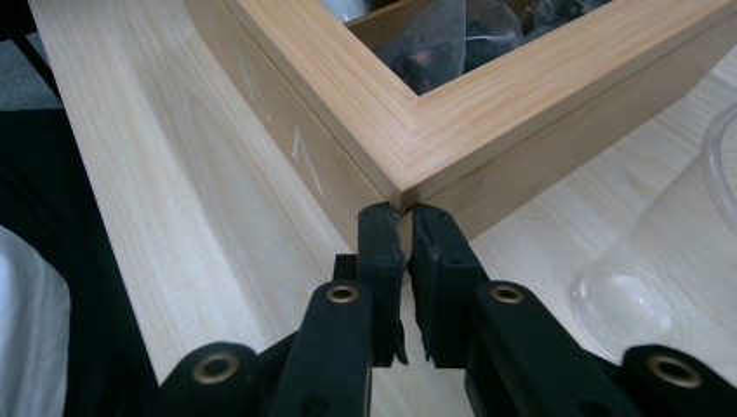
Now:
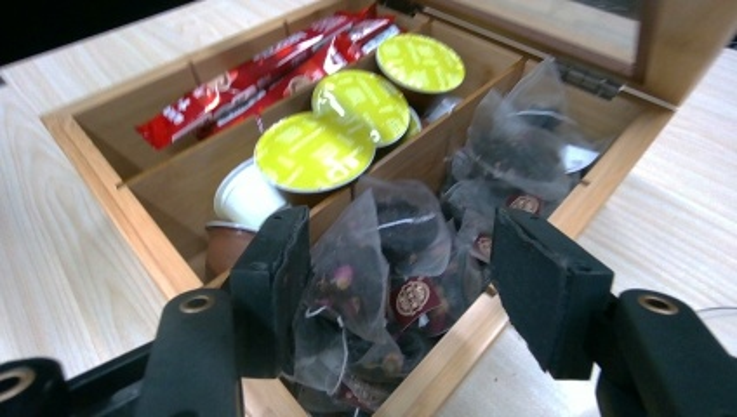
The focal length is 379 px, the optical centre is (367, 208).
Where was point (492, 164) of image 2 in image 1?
[581, 1]
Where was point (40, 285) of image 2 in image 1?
[131, 85]
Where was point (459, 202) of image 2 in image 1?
hidden
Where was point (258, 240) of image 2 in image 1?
on the gripper
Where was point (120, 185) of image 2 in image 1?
out of view
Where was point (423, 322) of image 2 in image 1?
hidden
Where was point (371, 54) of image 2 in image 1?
out of view
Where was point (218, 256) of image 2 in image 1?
hidden
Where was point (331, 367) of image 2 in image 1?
hidden
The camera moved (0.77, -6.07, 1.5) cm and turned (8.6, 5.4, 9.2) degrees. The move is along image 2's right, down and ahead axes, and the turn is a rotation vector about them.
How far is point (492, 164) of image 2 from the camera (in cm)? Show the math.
Match in image 1: (581, 1)
Lens distortion: small
With the camera's turn undone = (581, 1) rotated by (-8.6, -5.4, -9.2) degrees = (496, 52)
Disparity in y = 52 - 164 = -112 px
Pixels from centre = 52 - 208 = -156 px
Depth = (focal length * move down - pixels from centre * move ahead) / disparity = (379 * (-6.07) - (-156) * 1.5) / (-112) = (-2300.53 - (-234)) / (-112) = -2066.53 / (-112) = 18.5 cm
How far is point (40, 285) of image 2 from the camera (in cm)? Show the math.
Match in image 1: (131, 85)
Lens distortion: small
With the camera's turn undone = (131, 85) rotated by (-8.6, -5.4, -9.2) degrees = (73, 182)
Disparity in y = 182 - 285 = -103 px
Pixels from centre = 182 - 208 = -26 px
Depth = (focal length * move down - pixels from centre * move ahead) / disparity = (379 * (-6.07) - (-26) * 1.5) / (-103) = (-2300.53 - (-39)) / (-103) = -2261.53 / (-103) = 22.0 cm
